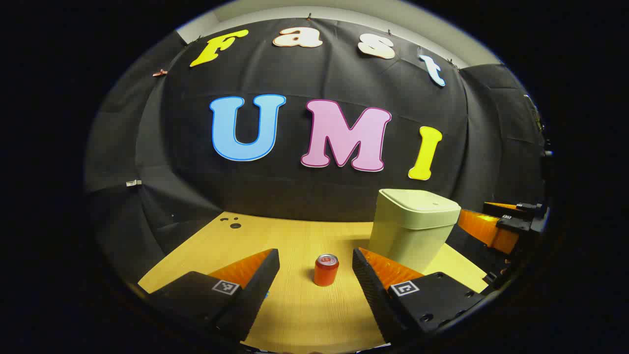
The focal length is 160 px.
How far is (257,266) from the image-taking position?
10.7 centimetres

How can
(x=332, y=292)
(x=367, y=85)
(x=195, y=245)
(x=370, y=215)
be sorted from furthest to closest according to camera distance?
(x=370, y=215) → (x=367, y=85) → (x=195, y=245) → (x=332, y=292)

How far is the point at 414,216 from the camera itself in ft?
0.845

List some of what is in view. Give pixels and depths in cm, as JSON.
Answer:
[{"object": "wooden desktop", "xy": [295, 235], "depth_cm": 63.6}, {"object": "small orange pop can", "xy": [326, 269], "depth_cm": 33.3}, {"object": "pale green garbage bin", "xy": [413, 228], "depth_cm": 26.2}]

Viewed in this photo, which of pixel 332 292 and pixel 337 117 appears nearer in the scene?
pixel 332 292

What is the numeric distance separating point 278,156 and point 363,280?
1.942 feet

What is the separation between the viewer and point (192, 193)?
64.4 cm

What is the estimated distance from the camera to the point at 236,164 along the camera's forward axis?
0.622 meters

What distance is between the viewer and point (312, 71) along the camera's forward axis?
0.518 metres

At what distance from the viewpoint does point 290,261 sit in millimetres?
468

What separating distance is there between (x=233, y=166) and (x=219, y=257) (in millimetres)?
431

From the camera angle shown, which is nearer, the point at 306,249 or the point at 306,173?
the point at 306,249

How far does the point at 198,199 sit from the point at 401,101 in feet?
3.769

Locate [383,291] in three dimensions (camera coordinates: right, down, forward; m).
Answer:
(0.045, 0.081, 0.070)

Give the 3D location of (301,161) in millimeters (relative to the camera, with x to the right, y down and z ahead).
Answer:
(-50, -91, 634)

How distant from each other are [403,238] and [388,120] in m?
0.549

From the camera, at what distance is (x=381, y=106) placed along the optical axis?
22.35 inches

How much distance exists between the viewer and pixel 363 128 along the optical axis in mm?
594
